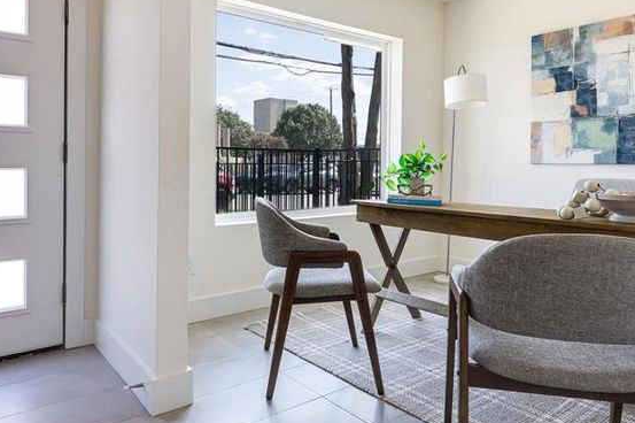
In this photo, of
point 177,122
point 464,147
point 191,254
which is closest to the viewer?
point 177,122

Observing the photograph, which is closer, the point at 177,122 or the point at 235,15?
the point at 177,122

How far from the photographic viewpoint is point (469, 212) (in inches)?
99.5

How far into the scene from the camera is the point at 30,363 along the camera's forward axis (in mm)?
2488

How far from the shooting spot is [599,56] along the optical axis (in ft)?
11.9

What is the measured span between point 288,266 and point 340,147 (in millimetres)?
2191

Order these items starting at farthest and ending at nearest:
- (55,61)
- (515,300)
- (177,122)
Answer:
1. (55,61)
2. (177,122)
3. (515,300)

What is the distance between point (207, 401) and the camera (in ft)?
7.10

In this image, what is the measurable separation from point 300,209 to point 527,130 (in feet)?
6.86

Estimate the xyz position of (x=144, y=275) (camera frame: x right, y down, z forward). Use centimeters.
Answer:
(-80, 29, 214)

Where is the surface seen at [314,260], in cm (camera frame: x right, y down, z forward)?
(-2, 22, 216)

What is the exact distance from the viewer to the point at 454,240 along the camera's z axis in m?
4.76

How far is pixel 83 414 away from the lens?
6.62ft

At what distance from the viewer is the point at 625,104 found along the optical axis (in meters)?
3.53

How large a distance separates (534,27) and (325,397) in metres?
3.53

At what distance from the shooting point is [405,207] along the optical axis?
279 centimetres

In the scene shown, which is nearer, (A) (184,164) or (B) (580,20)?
(A) (184,164)

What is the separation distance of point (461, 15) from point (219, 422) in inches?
166

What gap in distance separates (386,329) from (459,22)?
10.3ft

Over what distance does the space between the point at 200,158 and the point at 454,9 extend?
3.08m

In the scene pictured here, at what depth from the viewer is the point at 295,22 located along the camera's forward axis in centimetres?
367

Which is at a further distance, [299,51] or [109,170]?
[299,51]

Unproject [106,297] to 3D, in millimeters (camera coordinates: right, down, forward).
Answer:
(-1207, 479, 2630)
